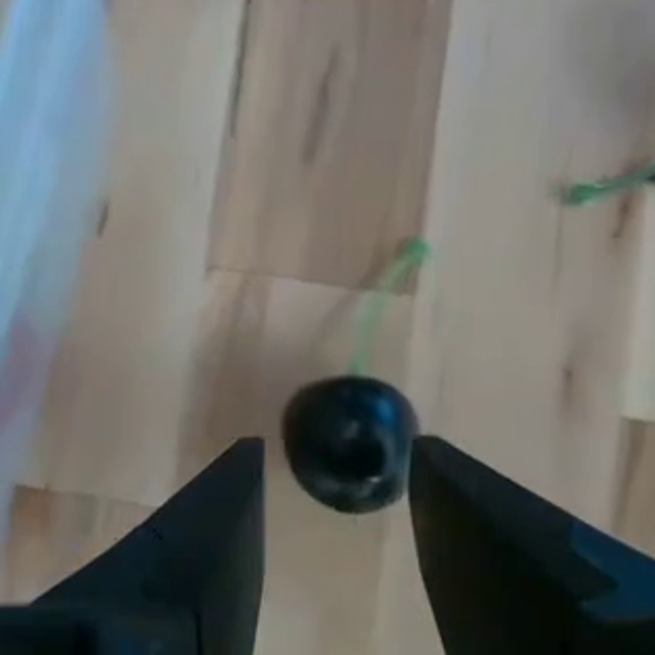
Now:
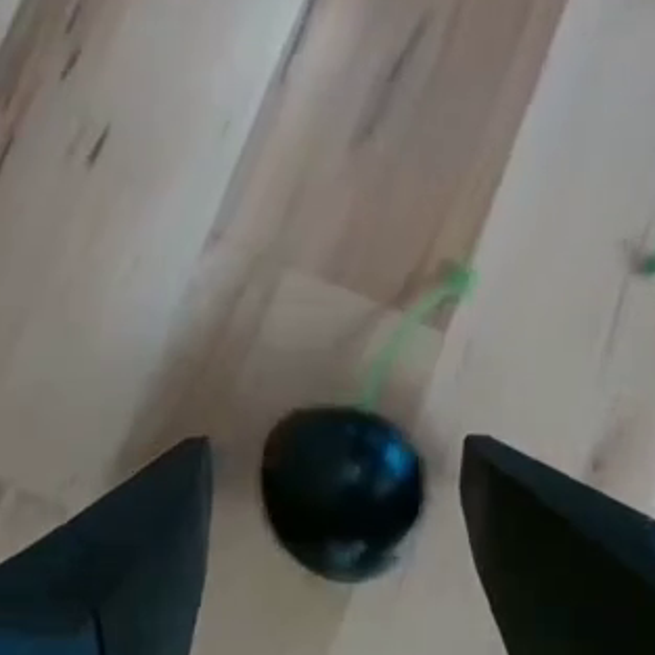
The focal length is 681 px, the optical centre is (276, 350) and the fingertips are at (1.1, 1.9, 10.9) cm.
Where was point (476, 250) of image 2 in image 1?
[425, 222]
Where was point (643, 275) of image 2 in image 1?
[573, 204]
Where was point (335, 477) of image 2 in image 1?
[340, 433]
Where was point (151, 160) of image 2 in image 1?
[146, 219]
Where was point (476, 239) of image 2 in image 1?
[423, 213]
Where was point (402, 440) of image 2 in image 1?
[390, 392]
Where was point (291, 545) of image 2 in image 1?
[316, 491]
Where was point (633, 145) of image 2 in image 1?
[540, 96]
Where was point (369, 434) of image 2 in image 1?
[361, 394]
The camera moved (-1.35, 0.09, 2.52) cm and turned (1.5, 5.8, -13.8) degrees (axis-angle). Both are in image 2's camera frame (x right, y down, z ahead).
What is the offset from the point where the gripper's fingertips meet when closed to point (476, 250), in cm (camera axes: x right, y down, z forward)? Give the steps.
Same point in image 1: (425, 222)
Lens distortion: small
Corrected for the turn = (425, 222) rotated by (-1.5, -5.8, 13.8) degrees = (378, 273)
Parallax in x = 378 - 476 = -98 px
Pixels from centre = 378 - 276 = 102 px
Depth = (focal length * move right - pixels from centre * move ahead) / parallax = (681 * (-1.35) - 102 * 2.52) / (-98) = (-919.35 - 257.04) / (-98) = -1176.39 / (-98) = 12.0 cm
Right of the camera = (x - centre x) * depth / focal length = (476 - 276) * 12.0 / 681 = 3.5 cm
Down from the camera = (y - centre y) * depth / focal length = (250 - 350) * 12.0 / 681 = -1.8 cm
From the fingertips = (right, down, depth) - fingertips = (3.5, -1.8, 12.0) - (1.1, 1.9, 10.9) = (2.4, -3.7, 1.1) cm
Between the fingers? no
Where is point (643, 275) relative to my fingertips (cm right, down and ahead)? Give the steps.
Same point in image 1: (573, 204)
Lens distortion: small
Corrected for the turn = (573, 204) rotated by (-1.5, -5.8, 13.8) degrees = (516, 291)
Parallax in x = 516 - 643 = -127 px
Pixels from centre = 516 - 276 = 240 px
Depth = (focal length * move right - pixels from centre * move ahead) / parallax = (681 * (-1.35) - 240 * 2.52) / (-127) = (-919.35 - 604.8) / (-127) = -1524.15 / (-127) = 12.0 cm
Right of the camera = (x - centre x) * depth / focal length = (643 - 276) * 12.0 / 681 = 6.5 cm
Down from the camera = (y - centre y) * depth / focal length = (275 - 350) * 12.0 / 681 = -1.3 cm
From the fingertips = (right, down, depth) - fingertips = (6.5, -1.3, 12.0) - (1.1, 1.9, 10.9) = (5.4, -3.2, 1.1) cm
Between the fingers? no
